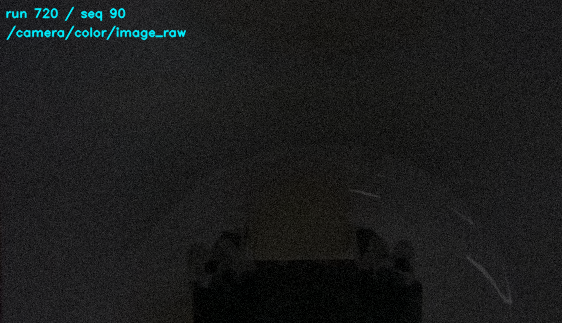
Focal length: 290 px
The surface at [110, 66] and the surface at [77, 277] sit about 17.3 centimeters from each other.
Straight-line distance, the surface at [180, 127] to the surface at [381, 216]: 17.8 centimeters.
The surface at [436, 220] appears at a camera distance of 22.7 centimeters.
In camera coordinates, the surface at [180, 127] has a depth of 23.5 centimeters.
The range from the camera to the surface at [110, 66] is 23.2 centimeters.
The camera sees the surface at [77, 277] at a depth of 23.3 centimeters.
